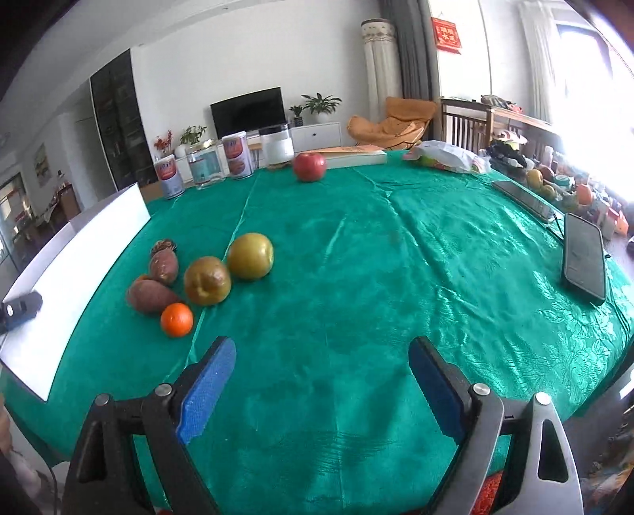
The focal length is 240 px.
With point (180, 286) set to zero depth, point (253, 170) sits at thirty-four centimetres.
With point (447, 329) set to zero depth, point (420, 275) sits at five centimetres.
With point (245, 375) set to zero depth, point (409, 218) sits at fourteen centimetres.
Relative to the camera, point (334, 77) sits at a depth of two hundred fifteen centimetres.
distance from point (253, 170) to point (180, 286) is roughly forty-four centimetres
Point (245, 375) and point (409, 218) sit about twenty-seven centimetres from each other.
